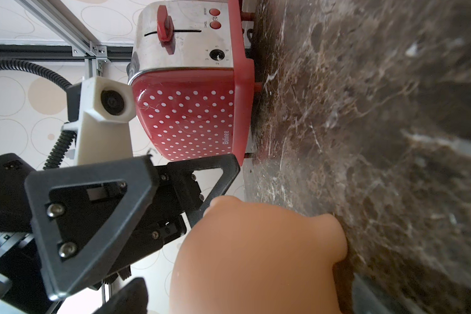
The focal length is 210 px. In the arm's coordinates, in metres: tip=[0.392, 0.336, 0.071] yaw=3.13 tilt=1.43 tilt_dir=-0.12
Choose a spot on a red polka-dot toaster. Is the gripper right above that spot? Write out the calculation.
Red polka-dot toaster: pixel (191, 72)
Where the gripper would land: (274, 283)
Error right in the picture ~ -0.233 m
Error up in the picture ~ 0.092 m
Picture right, in the arm's axes = (cos(yaw), sin(yaw)) = (cos(3.13), sin(3.13)) = (-1.000, 0.012)
Picture up, in the arm's axes = (-sin(yaw), cos(yaw)) = (-0.012, -1.000)
Move = error right * picture right + error up * picture up = -0.233 * (-1.000, 0.012) + 0.092 * (-0.012, -1.000) = (0.232, -0.095) m
Target = tip + move = (0.392, 0.336) + (0.232, -0.095) = (0.624, 0.241) m
Length of the move = sqrt(0.232**2 + (-0.095)**2) = 0.251 m
Lined up (within 0.02 m)? 0.251 >= 0.02, so no
